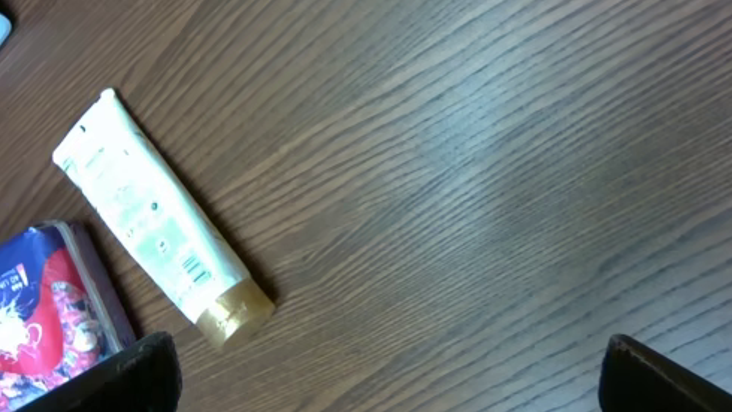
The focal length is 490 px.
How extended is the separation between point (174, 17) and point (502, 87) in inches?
9.48

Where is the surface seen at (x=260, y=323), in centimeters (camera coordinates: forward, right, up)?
(35.6, -7.5, -8.4)

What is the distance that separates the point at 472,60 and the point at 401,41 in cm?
4.7

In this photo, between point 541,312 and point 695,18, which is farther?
point 541,312

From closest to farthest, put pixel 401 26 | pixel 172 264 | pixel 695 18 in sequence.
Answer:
pixel 695 18, pixel 401 26, pixel 172 264

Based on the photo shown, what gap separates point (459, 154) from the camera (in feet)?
0.970

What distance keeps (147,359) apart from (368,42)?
0.842ft

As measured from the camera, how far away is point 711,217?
0.832 ft

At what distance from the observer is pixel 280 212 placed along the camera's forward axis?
34.7 centimetres

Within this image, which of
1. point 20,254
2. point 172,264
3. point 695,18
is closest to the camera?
point 695,18

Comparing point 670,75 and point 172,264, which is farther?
point 172,264

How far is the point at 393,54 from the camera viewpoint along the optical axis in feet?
0.983

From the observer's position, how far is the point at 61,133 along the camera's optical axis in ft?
1.334

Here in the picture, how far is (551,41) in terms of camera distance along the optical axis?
266mm

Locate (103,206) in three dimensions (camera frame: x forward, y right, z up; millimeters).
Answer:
(368, -195, 0)

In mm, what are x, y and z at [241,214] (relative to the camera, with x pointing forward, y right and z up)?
(358, -90, -6)

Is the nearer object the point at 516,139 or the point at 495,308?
the point at 516,139

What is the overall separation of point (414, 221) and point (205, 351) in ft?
0.671

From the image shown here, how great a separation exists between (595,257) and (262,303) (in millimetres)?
218

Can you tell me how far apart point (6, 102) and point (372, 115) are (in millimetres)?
334

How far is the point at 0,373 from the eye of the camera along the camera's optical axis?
1.274 ft

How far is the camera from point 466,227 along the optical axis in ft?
0.990

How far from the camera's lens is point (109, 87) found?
38.1 centimetres
